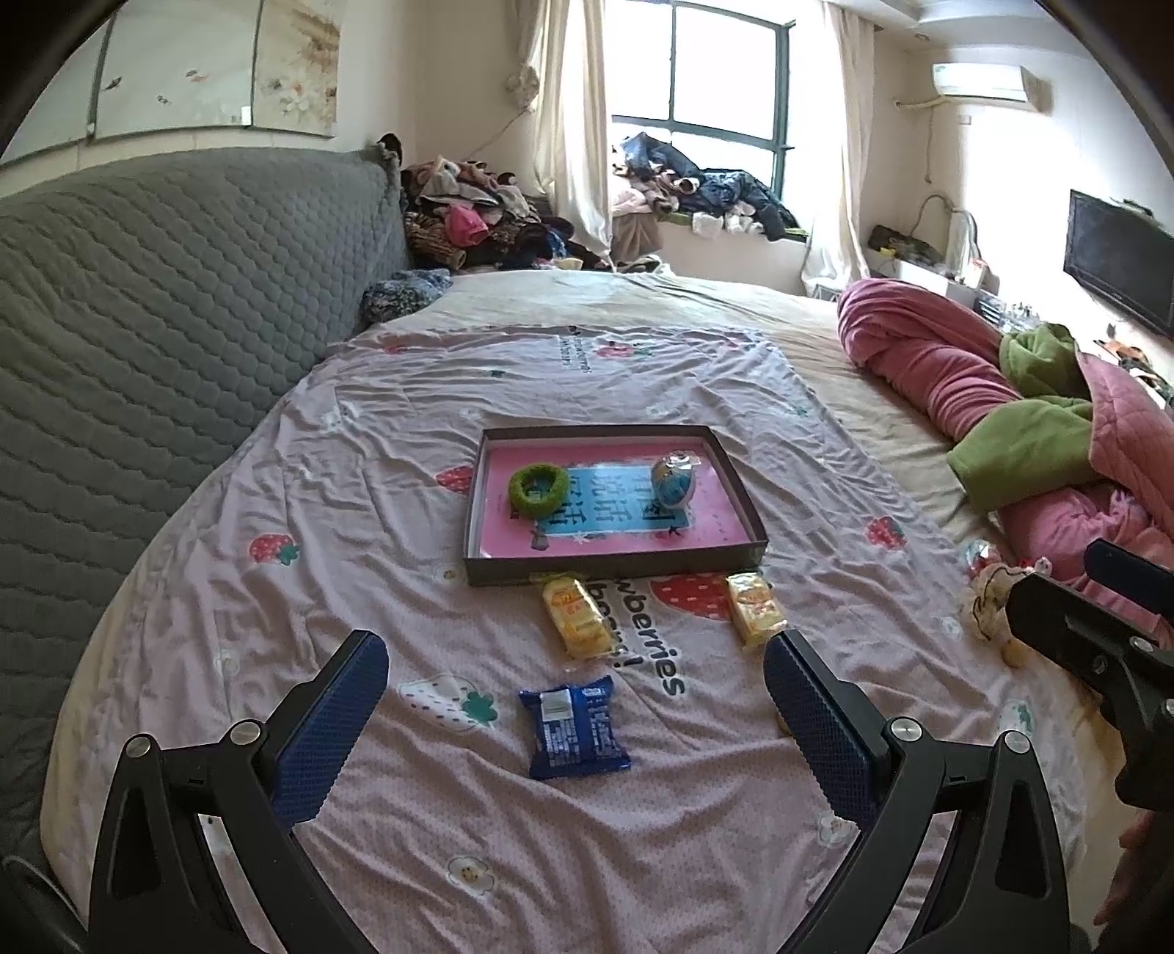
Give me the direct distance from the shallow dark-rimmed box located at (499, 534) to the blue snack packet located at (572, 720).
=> 229 millimetres
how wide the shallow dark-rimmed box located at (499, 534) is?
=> 319 millimetres
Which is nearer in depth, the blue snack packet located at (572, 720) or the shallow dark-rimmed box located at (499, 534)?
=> the blue snack packet
